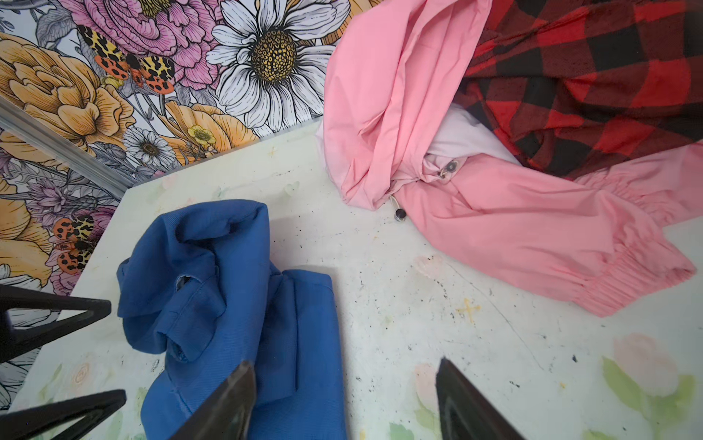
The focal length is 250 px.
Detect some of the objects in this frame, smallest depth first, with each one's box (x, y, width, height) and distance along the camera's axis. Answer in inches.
- pink jacket: [323, 0, 380, 316], 8.3 in
- red black plaid shirt: [454, 0, 249, 179], 10.0 in
- blue folded cloth: [117, 200, 229, 240], 10.8 in

